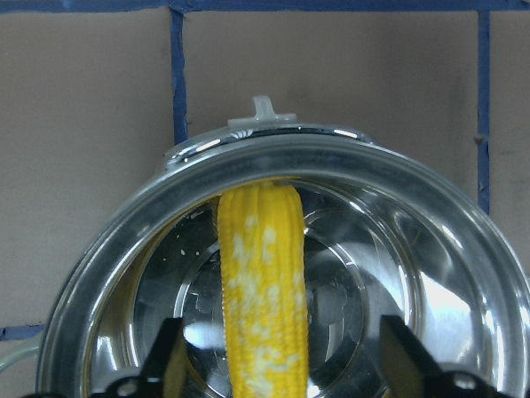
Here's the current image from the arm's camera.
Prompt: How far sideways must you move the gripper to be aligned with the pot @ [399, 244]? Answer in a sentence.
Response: The lateral shift required before the jaws line up with the pot @ [399, 244] is 3.1 in right.

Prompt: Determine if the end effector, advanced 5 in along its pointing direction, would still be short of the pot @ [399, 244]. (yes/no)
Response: no

